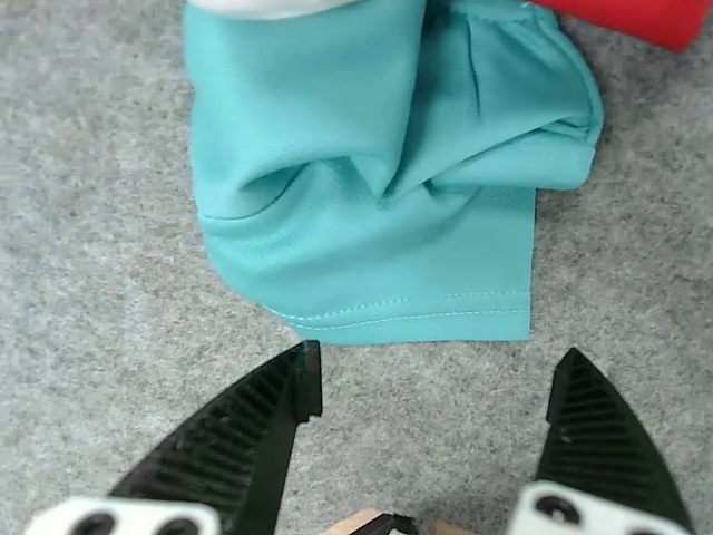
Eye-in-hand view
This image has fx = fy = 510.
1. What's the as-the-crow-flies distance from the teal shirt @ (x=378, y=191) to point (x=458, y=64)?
approx. 4.4 centimetres
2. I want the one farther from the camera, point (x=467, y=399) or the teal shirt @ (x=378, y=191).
point (x=467, y=399)
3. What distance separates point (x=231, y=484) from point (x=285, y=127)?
approx. 7.4 centimetres
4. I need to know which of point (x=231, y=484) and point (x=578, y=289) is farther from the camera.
point (x=578, y=289)
